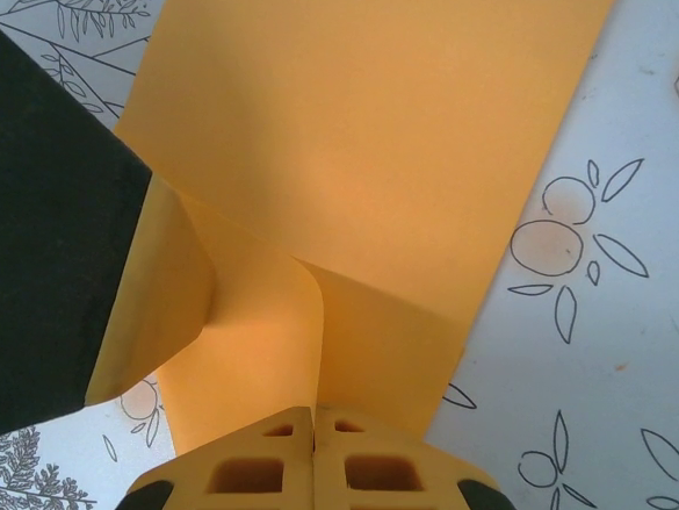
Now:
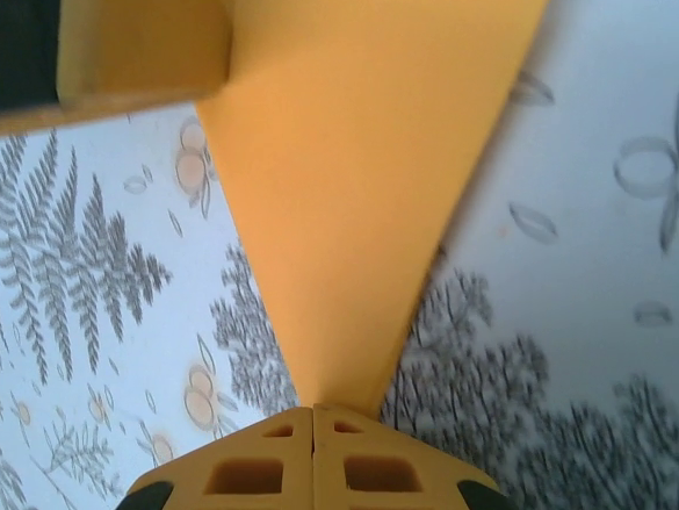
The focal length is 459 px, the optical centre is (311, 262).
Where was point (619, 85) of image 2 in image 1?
[518, 407]
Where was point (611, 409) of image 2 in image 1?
out of view
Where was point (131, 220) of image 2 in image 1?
[50, 435]
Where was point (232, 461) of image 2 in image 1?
on the gripper
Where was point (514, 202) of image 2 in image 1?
hidden
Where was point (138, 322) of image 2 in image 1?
out of view
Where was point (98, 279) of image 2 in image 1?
out of view
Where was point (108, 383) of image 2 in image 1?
out of view
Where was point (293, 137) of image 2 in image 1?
[260, 395]
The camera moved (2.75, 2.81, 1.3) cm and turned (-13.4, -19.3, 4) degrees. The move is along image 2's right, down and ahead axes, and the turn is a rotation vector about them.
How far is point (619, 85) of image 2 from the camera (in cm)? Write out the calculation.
Match in image 1: (518, 407)
Lens distortion: small
Without the rotation = (518, 407) rotated by (13.4, 19.3, -4) degrees = (739, 292)
Shift in y = 292 - 85 = 207 px
Pixels from centre = 292 - 262 = 30 px
Depth = (focal length · move down - pixels from centre · move ahead) / shift = (459 · 2.81 - 30 · 1.3) / 207 = (1289.79 - 39) / 207 = 1250.79 / 207 = 6.0 cm
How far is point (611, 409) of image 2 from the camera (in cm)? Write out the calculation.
Match in image 1: out of view, so can't triangulate
Depth by eye ≈ 6.5 cm
